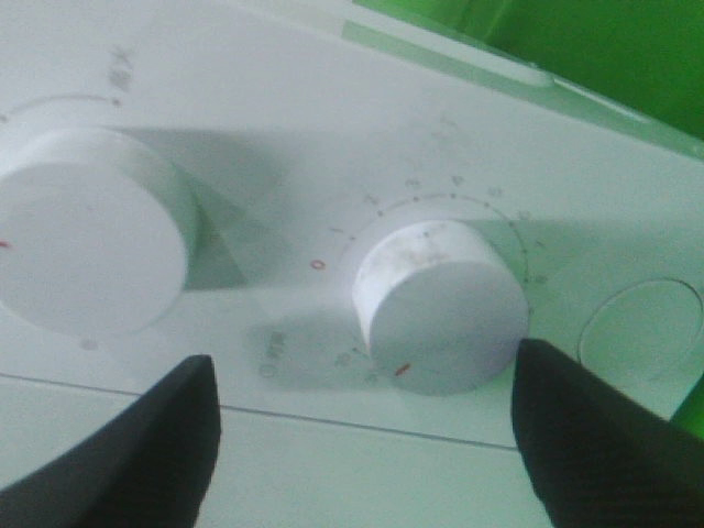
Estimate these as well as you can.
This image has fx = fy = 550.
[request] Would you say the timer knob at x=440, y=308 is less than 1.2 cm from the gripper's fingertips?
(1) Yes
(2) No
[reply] 2
